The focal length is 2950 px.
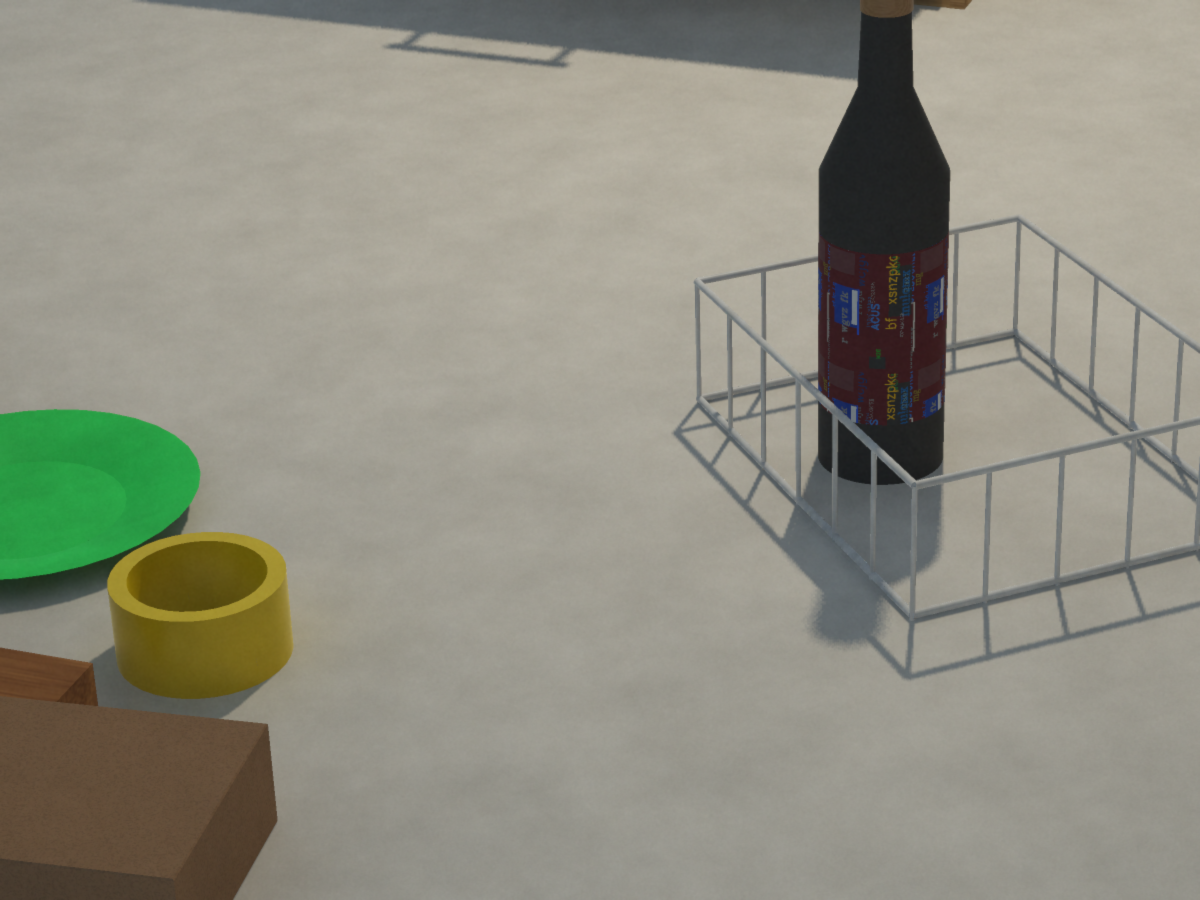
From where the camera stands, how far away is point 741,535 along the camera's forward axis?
1.711m

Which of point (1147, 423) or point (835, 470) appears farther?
point (1147, 423)

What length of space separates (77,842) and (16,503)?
0.447m

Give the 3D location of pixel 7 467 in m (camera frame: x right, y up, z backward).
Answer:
(-0.362, -0.011, -1.807)

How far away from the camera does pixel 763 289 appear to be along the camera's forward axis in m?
1.843

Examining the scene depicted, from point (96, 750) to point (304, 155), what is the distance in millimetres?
906

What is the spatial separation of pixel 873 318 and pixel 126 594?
458 mm

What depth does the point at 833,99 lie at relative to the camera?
2321mm

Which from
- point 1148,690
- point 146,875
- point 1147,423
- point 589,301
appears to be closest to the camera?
point 146,875

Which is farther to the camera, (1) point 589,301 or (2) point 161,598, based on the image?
(1) point 589,301

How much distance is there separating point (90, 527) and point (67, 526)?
14 millimetres

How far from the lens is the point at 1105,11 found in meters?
2.481

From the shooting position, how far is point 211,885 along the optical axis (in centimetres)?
138.1

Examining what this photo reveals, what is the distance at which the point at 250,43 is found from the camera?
8.133ft

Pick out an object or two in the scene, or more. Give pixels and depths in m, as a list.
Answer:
- bottle (883, 264): 1.693 m

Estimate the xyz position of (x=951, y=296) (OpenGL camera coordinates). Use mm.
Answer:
(237, 103, -1991)

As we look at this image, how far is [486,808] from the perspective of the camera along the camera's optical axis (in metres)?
1.474

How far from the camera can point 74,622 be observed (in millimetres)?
1648
